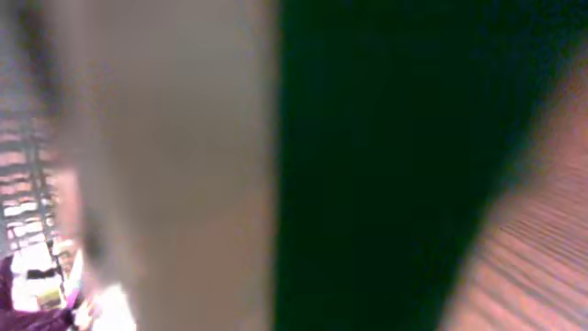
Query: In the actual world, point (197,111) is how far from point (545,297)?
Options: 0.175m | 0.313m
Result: 0.175m
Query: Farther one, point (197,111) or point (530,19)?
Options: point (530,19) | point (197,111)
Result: point (197,111)
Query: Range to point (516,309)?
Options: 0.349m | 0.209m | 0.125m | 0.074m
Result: 0.125m
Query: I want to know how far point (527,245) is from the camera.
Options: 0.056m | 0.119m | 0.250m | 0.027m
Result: 0.119m
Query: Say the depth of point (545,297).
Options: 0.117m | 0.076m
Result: 0.117m
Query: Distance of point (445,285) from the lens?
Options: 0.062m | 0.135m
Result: 0.135m
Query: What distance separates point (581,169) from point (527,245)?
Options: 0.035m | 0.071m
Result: 0.035m
